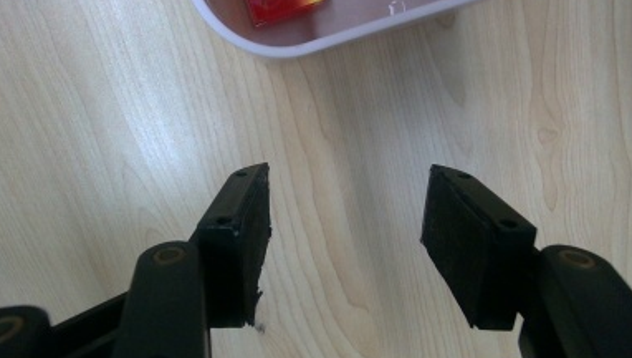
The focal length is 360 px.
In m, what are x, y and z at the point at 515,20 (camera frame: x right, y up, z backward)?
(0.129, 0.103, -0.232)

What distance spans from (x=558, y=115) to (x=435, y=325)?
181 mm

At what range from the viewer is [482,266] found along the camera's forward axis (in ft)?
0.24

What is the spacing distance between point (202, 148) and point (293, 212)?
7.4 centimetres

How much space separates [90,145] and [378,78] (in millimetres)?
186

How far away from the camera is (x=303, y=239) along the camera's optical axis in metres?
0.25

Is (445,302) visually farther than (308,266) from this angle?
Yes

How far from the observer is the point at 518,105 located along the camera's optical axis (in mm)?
248

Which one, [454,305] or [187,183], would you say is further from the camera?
[454,305]

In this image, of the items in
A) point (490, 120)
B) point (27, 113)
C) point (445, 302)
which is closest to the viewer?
point (27, 113)

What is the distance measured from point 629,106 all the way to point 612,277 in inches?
10.69

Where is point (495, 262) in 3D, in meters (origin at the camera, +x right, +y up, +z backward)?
(0.036, -0.017, -0.072)

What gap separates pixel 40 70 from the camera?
0.682ft

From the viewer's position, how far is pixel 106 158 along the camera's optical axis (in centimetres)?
22.5

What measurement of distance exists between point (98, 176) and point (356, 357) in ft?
0.76

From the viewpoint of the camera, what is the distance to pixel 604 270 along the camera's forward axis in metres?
0.06

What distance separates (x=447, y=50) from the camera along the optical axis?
0.23m

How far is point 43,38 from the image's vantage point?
20.4cm

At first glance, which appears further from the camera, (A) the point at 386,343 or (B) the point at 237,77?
(A) the point at 386,343

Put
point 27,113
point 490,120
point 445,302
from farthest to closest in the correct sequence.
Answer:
point 445,302
point 490,120
point 27,113

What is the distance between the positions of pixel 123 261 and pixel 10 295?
3.10 inches

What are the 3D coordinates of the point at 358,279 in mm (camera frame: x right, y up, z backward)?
(31, -74, -268)

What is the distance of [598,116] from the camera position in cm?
25.7
